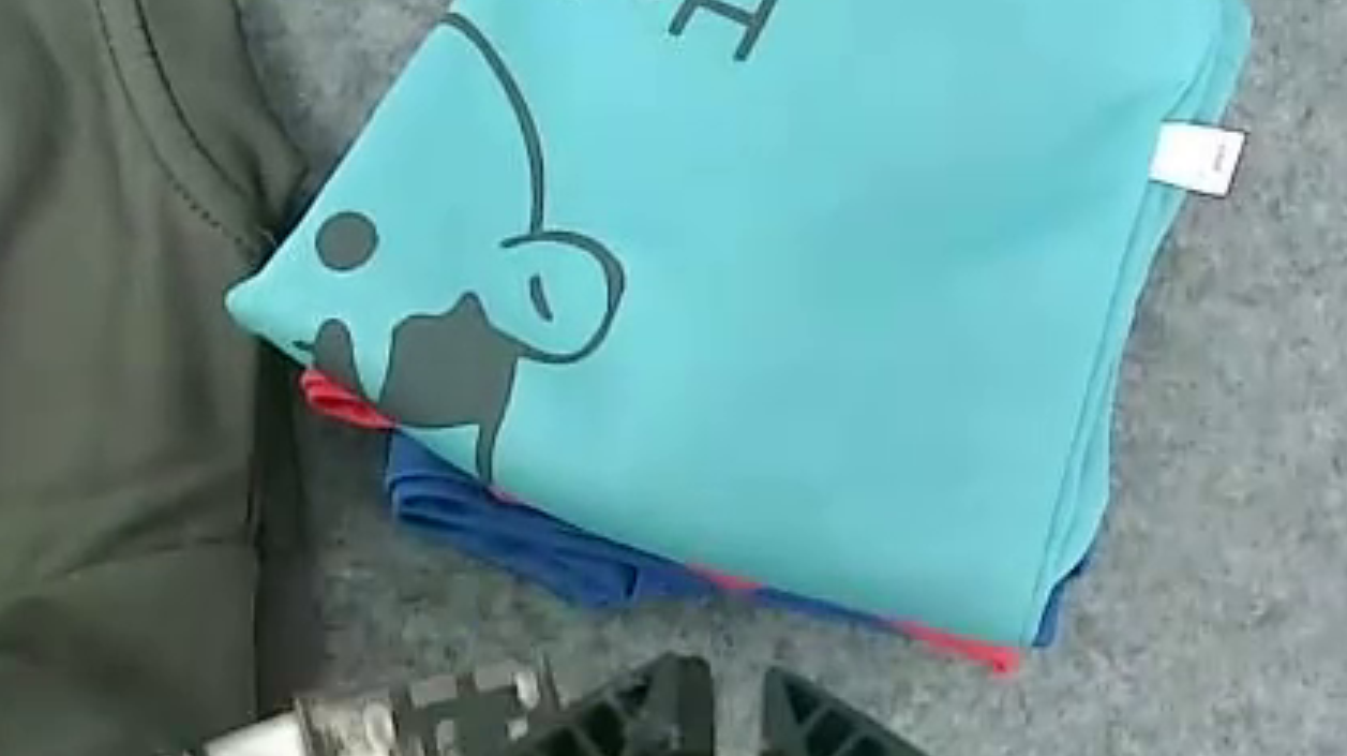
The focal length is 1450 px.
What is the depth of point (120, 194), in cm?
28.6
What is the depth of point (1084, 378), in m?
0.247
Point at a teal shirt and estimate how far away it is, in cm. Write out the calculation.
Location: (824, 210)
Endpoints: (442, 17), (1123, 344)
Size in pixels = √((1123 - 442)² + (344 - 17)²) = 755 px
Real size ≈ 13.5 cm
Distance from the camera = focal length × real size / size in pixels = 1450 × 13.5 / 755 = 25.9 cm
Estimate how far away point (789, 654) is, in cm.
30.7
